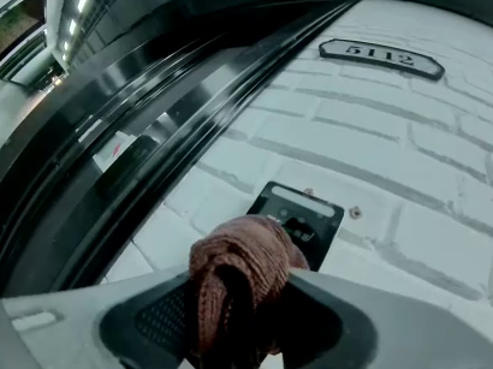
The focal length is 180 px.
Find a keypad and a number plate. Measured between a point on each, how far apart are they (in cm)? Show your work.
Keypad: pixel (308, 214), depth ≈ 13.6 cm
Number plate: pixel (380, 57), depth ≈ 27.3 cm
Difference in the image plane ≈ 35.0 cm
Depth difference = 27.3 - 13.6 = 13.7 cm
Distance = √(difference in the image plane² + depth difference²) = √(35.0² + 13.7²) = 37.6 cm
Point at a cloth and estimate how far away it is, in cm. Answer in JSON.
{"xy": [239, 275], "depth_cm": 6.7}
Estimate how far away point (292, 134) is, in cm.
22.5
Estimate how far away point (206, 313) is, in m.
0.07
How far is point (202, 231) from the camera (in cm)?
18.2
